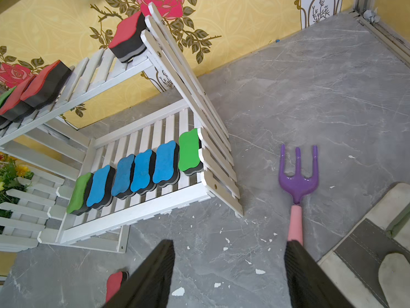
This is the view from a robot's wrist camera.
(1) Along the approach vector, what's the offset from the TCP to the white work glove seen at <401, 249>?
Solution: about 11.0 cm
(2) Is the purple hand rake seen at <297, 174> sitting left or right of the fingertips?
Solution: right
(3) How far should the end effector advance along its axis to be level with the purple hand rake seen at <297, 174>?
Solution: about 23.7 cm
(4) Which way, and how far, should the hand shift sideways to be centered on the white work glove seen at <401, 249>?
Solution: right 24.5 cm
